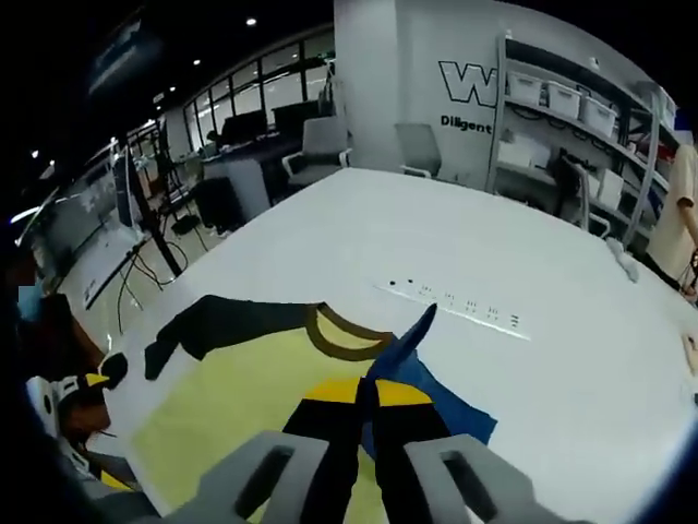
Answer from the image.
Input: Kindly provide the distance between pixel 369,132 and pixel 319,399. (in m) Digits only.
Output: 2.46
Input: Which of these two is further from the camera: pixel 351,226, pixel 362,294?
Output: pixel 351,226
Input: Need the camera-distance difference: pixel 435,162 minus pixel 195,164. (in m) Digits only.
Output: -1.50
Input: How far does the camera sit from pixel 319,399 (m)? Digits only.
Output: 0.08
